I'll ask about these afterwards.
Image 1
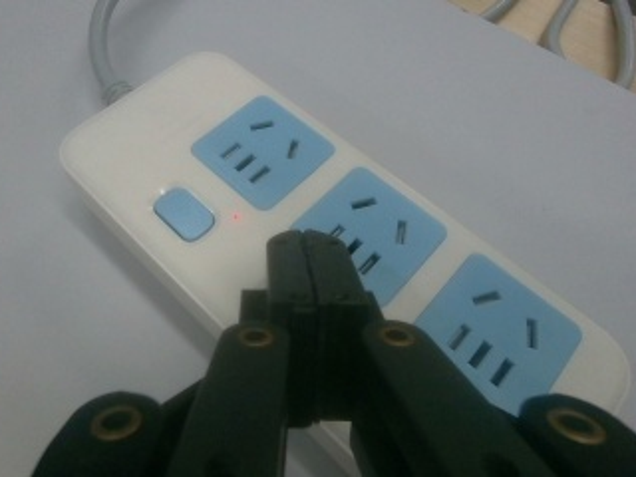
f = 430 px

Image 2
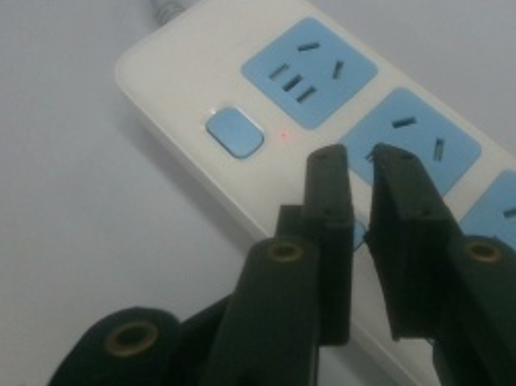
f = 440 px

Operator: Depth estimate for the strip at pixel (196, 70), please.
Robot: roughly 14.7 cm
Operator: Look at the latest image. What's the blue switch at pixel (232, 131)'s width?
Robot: roughly 1.2 cm
